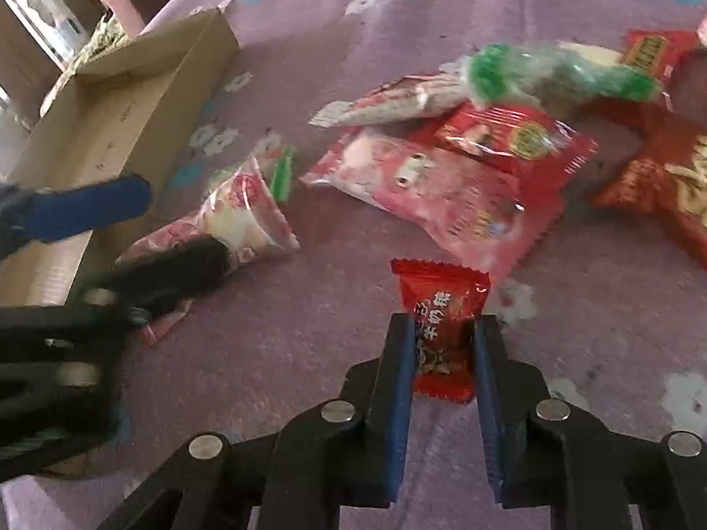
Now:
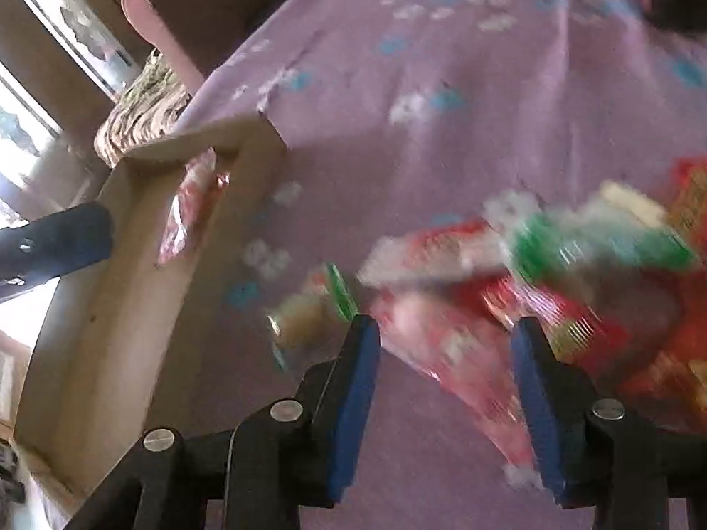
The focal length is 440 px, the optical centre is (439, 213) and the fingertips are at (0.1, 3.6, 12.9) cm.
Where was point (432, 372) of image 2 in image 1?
[386, 195]
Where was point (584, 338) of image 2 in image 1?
[549, 142]
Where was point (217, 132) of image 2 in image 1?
[170, 34]
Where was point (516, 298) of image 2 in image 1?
[476, 121]
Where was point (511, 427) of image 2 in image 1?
[478, 244]
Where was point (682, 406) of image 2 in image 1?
[659, 216]
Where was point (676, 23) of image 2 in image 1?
out of view
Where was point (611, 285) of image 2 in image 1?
[571, 114]
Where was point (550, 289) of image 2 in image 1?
[512, 105]
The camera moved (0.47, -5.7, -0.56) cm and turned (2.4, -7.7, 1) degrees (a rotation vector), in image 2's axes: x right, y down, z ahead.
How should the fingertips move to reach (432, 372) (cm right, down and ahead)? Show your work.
Match in image 1: (386, 195)
Lens distortion: small
Corrected for the turn = (386, 195) rotated by (-2.4, 7.7, -1) degrees = (445, 214)
Parallax in y = 214 - 372 = -158 px
Pixels from centre = 214 - 213 = 1 px
Depth = (focal length * move down - pixels from centre * move ahead) / parallax = (440 * (-5.7) - 1 * (-0.56)) / (-158) = (-2508 - (-0.56)) / (-158) = -2507.44 / (-158) = 15.9 cm
Right of the camera: about -0.2 cm
Down from the camera: about 6.0 cm
From the fingertips = (right, down, depth) - fingertips = (-0.2, 6.0, 15.9) - (0.1, 3.6, 12.9) = (-0.3, 2.4, 3.0) cm
Between the fingers? no
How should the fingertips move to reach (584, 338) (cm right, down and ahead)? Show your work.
Match in image 1: (549, 142)
Lens distortion: small
Corrected for the turn = (549, 142) rotated by (-2.4, 7.7, -1) degrees = (612, 156)
Parallax in y = 156 - 338 = -182 px
Pixels from centre = 156 - 213 = -57 px
Depth = (focal length * move down - pixels from centre * move ahead) / parallax = (440 * (-5.7) - (-57) * (-0.56)) / (-182) = (-2508 - 31.92) / (-182) = -2539.92 / (-182) = 14.0 cm
Right of the camera: about 5.0 cm
Down from the camera: about 4.3 cm
From the fingertips = (right, down, depth) - fingertips = (5.0, 4.3, 14.0) - (0.1, 3.6, 12.9) = (4.9, 0.7, 1.1) cm
Between the fingers? maybe
